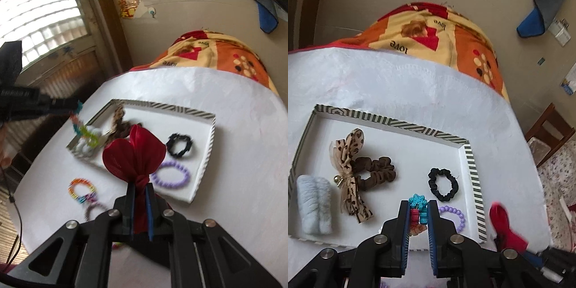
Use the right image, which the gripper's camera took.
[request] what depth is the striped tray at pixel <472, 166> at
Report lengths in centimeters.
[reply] 35.8
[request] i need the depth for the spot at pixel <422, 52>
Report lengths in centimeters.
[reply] 43.0
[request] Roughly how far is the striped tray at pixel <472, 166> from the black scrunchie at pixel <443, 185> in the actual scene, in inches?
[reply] 2.9
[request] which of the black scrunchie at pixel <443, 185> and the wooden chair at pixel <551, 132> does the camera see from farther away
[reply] wooden chair
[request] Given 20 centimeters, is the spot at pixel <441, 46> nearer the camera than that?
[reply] No.
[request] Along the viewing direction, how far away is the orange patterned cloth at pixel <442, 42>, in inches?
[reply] 18.2
